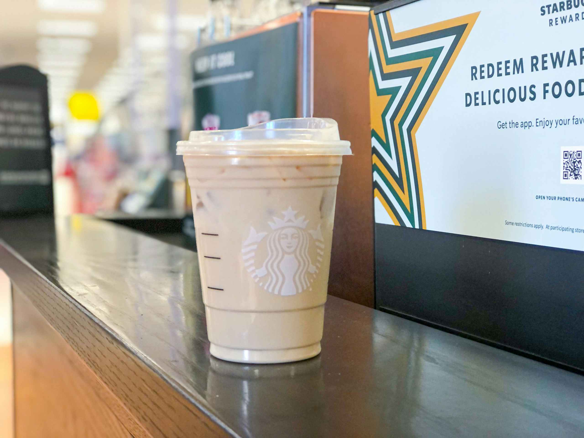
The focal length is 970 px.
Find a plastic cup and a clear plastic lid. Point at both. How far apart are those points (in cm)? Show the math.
Plastic cup: pixel (264, 233), depth ≈ 56.1 cm
Clear plastic lid: pixel (270, 139), depth ≈ 55.3 cm
Difference in the image plane ≈ 5.4 cm
Depth difference = 56.1 - 55.3 = 0.8 cm
Total distance = √(difference in the image plane² + depth difference²) = √(5.4² + 0.8²) = 5.5 cm
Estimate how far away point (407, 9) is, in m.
0.71
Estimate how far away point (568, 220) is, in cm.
59.3
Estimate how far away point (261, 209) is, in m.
0.56
